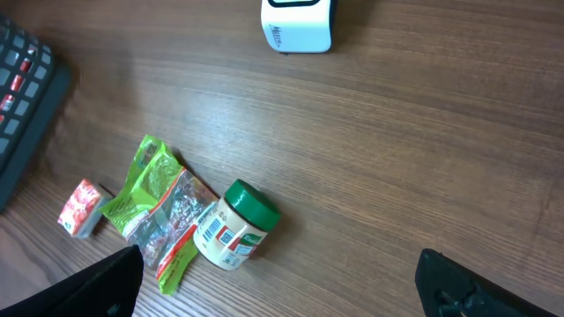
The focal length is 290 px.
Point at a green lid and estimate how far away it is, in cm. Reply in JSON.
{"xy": [253, 206], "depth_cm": 29.7}
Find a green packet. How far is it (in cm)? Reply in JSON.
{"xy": [161, 202], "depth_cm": 38.6}
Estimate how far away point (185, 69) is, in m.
0.464
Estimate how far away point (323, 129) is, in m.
0.362
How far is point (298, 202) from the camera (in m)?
0.348
